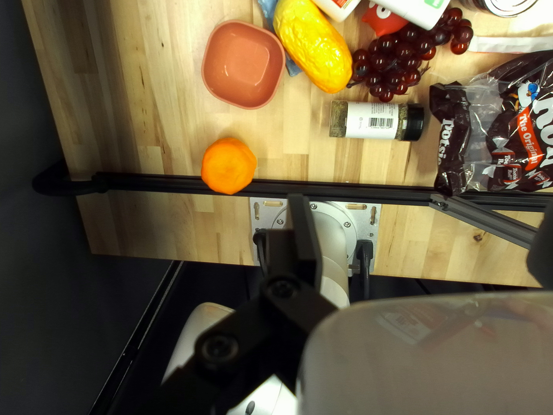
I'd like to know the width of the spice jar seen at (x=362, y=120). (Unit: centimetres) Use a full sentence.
Edge to edge, the spice jar seen at (x=362, y=120) spans 4.1 cm.
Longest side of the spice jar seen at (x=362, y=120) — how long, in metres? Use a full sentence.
The actual length of the spice jar seen at (x=362, y=120) is close to 0.107 m.
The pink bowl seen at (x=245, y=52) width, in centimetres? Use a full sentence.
To grasp the pink bowl seen at (x=245, y=52), the gripper must open about 9.5 cm.
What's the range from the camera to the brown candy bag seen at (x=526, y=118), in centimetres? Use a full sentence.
The brown candy bag seen at (x=526, y=118) lies at roughly 44.6 cm from the camera.
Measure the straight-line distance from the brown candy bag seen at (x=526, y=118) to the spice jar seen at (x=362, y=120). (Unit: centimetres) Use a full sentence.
The 3D distance between the brown candy bag seen at (x=526, y=118) and the spice jar seen at (x=362, y=120) comes to 17.4 cm.
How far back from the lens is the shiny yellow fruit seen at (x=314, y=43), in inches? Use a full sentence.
Seen from the camera, the shiny yellow fruit seen at (x=314, y=43) lies at a depth of 17.2 in.
